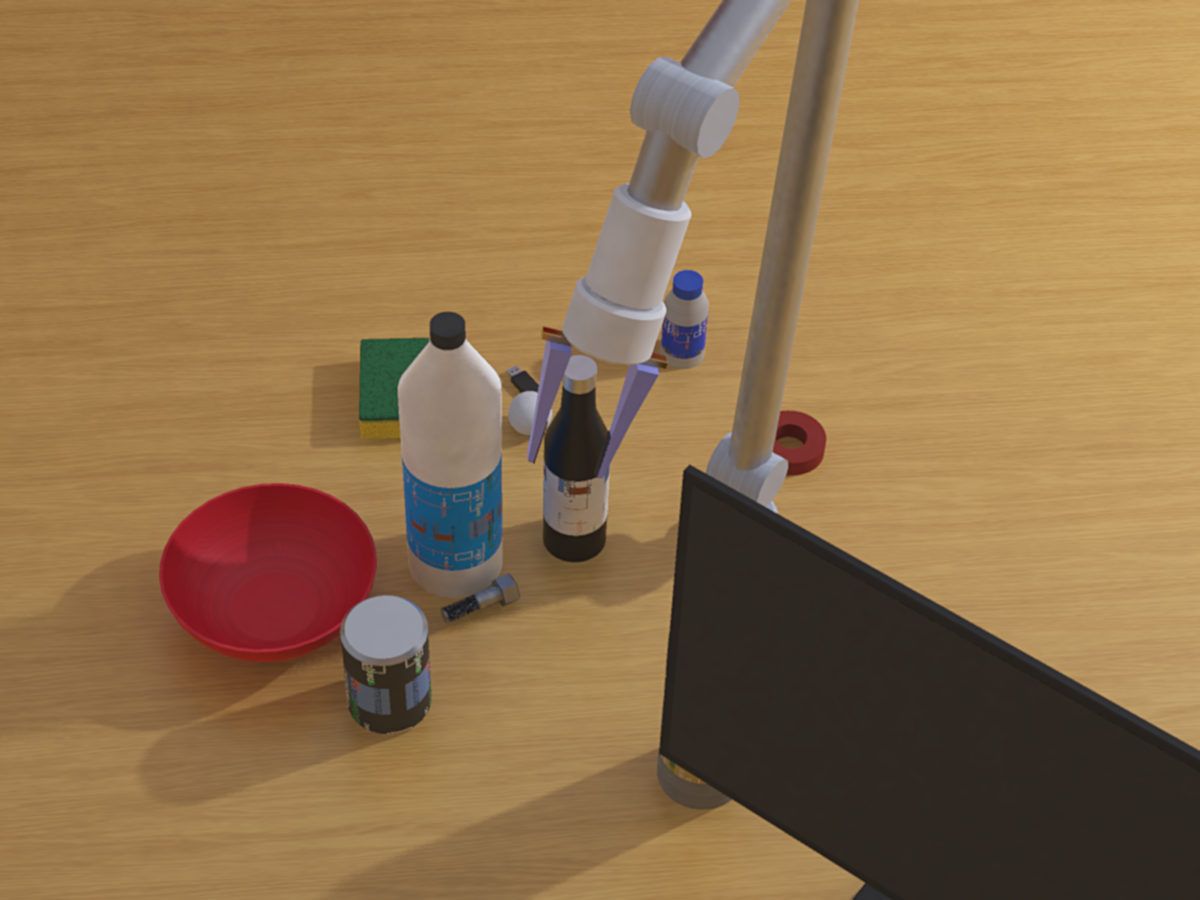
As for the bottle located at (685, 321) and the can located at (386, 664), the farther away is the bottle.
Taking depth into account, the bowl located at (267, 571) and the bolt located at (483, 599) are 0.7 ft apart.
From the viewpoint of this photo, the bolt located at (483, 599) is 6.5 ft away.
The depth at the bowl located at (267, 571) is 6.6 ft.
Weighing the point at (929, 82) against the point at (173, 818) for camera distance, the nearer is the point at (173, 818).
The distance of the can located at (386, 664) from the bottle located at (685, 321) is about 1.7 ft.
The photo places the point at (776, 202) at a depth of 5.8 ft.
